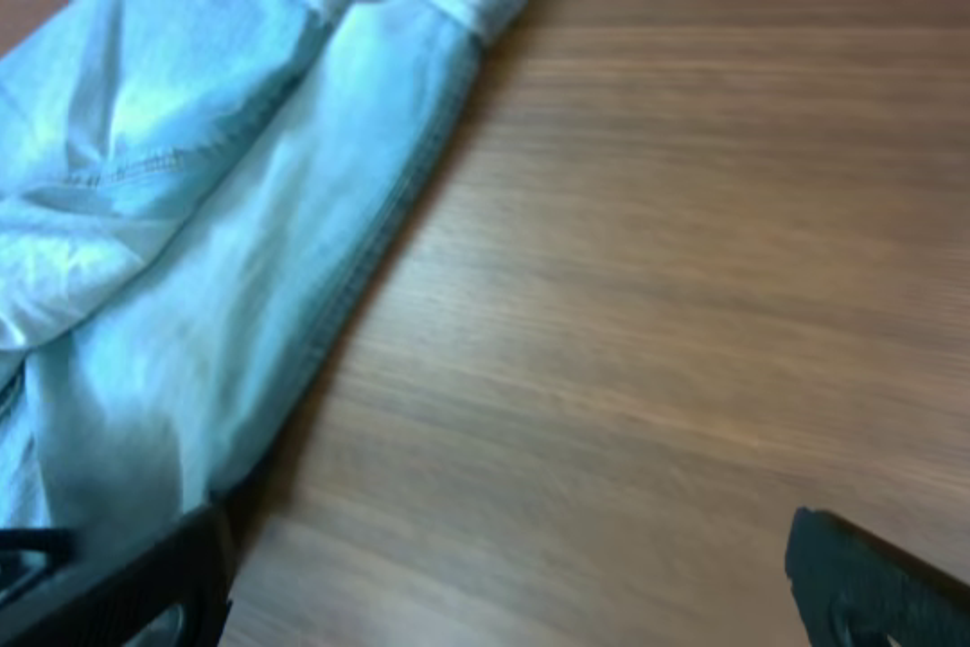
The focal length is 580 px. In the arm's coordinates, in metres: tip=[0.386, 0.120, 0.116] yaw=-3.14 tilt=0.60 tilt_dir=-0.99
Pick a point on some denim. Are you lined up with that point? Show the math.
Denim: at (198, 141)
Where the gripper would land if lowered straight down: (645, 438)
Gap right in the image ≈ -0.214 m
Gap up in the image ≈ 0.133 m
Image right, in the arm's axes = (cos(yaw), sin(yaw)) = (cos(-3.14), sin(-3.14)) = (-1.000, -0.002)
Image up, in the arm's axes = (-sin(yaw), cos(yaw)) = (0.002, -1.000)
Move = gap right · image right + gap up · image up = -0.214 · (-1.000, -0.002) + 0.133 · (0.002, -1.000) = (0.214, -0.133) m
Target = tip + move = (0.386, 0.120) + (0.214, -0.133) = (0.600, -0.013) m
Distance to move = √(0.214² + (-0.133)²) = 0.252 m
Lined up (within 0.02 m)? 0.252 ≥ 0.02, so no
